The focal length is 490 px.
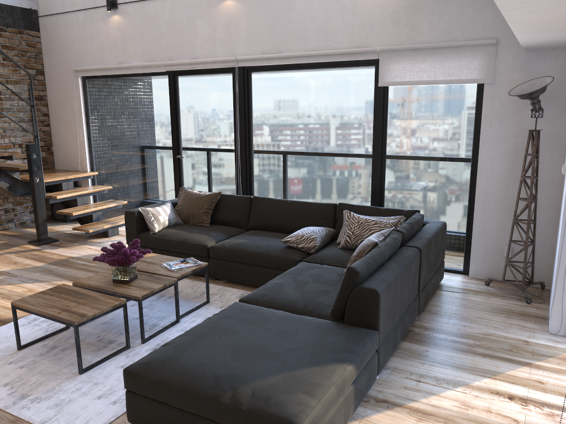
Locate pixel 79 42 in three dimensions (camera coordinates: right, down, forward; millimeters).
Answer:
(-2707, -2358, 6531)

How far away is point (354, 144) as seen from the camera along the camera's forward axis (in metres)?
5.06

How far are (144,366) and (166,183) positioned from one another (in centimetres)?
422

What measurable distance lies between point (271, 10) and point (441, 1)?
1741 millimetres

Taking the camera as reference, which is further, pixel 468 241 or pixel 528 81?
pixel 468 241

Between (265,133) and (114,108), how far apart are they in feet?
7.73

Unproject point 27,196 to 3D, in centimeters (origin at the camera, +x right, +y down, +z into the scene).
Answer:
(-361, -33, 694)

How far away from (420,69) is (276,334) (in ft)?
9.87

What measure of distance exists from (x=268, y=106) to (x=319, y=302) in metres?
2.95

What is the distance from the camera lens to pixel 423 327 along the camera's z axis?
3.63m

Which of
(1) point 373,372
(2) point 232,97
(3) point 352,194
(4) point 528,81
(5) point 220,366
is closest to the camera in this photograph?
(5) point 220,366

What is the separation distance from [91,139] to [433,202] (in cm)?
475

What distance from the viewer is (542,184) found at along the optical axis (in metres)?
4.23

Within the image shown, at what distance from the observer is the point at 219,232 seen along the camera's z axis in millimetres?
4968

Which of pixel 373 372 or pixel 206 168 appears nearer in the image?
pixel 373 372

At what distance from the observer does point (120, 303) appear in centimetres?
322

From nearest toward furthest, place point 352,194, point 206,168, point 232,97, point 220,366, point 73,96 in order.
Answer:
1. point 220,366
2. point 352,194
3. point 232,97
4. point 206,168
5. point 73,96

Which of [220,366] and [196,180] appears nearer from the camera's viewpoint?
[220,366]

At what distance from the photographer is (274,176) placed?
5598mm

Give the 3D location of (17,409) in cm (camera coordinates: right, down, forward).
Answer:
(-144, 103, 266)

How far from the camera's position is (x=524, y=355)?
126 inches

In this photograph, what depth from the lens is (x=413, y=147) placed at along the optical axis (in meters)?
4.78

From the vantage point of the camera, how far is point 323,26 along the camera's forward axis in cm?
489
